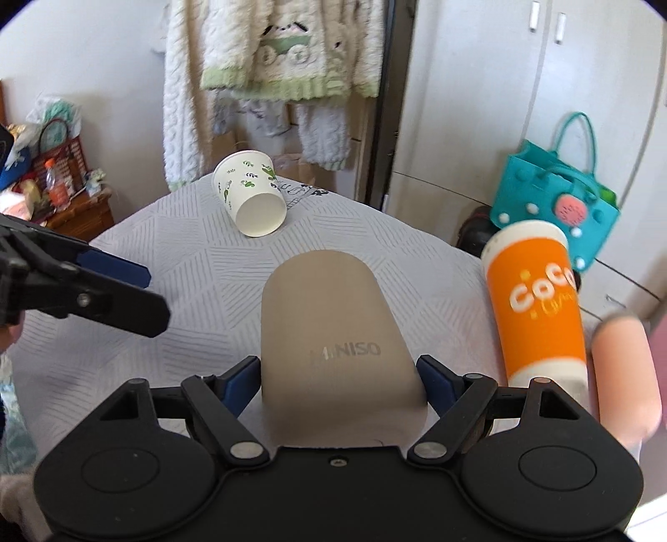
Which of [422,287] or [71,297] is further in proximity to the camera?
[422,287]

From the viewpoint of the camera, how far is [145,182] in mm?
1158

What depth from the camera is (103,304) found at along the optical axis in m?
0.093

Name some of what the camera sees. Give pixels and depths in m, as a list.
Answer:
- tan cup [334, 334]: 0.119 m

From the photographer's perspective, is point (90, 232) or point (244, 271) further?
point (90, 232)

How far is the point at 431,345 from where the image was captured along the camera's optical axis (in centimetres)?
22.6

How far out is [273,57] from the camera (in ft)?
1.717

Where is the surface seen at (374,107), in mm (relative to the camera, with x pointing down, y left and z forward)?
(-643, -132, 944)

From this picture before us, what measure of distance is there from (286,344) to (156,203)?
329mm

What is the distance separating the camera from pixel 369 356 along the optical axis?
0.367ft

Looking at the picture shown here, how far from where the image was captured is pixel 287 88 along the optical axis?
56.9cm

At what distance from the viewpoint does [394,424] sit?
103 mm

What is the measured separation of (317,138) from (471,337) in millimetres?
890

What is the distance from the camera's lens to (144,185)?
116.4cm

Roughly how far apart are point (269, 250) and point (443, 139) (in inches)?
28.14

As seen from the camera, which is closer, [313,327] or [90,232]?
[313,327]

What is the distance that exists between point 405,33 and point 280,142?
2.374ft

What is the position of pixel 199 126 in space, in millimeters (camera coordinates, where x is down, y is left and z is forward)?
(-477, 398, 743)
